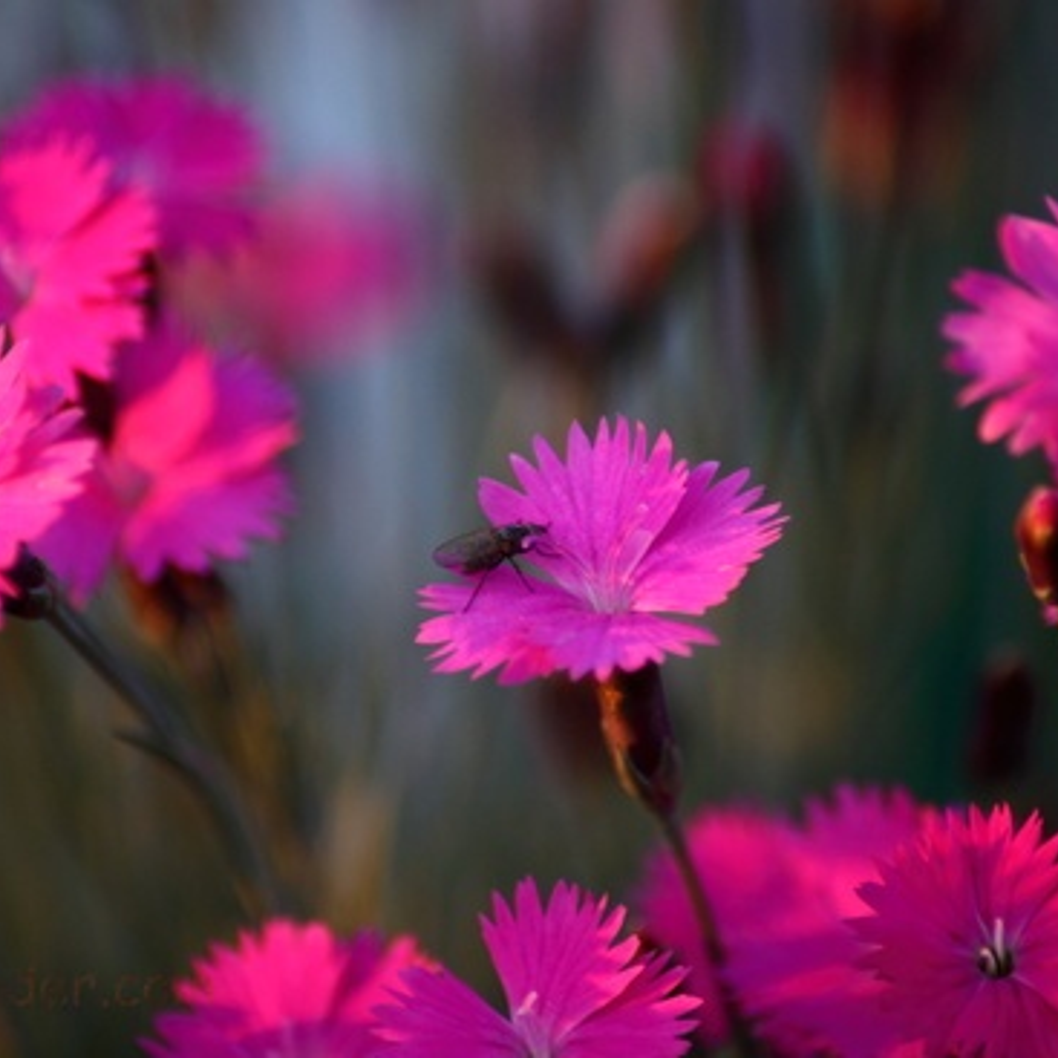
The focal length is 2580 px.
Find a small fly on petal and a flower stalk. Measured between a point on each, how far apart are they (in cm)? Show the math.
Small fly on petal: at (488, 552), depth ≈ 18.1 cm
Flower stalk: at (157, 733), depth ≈ 20.0 cm
Gap across the image ≈ 3.0 cm
Depth gap = 20.0 - 18.1 = 1.9 cm
Total distance = √(gap across the image² + depth gap²) = √(3.0² + 1.9²) = 3.6 cm
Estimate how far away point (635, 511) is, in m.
0.176
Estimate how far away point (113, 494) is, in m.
0.206
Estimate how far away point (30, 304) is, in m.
0.200
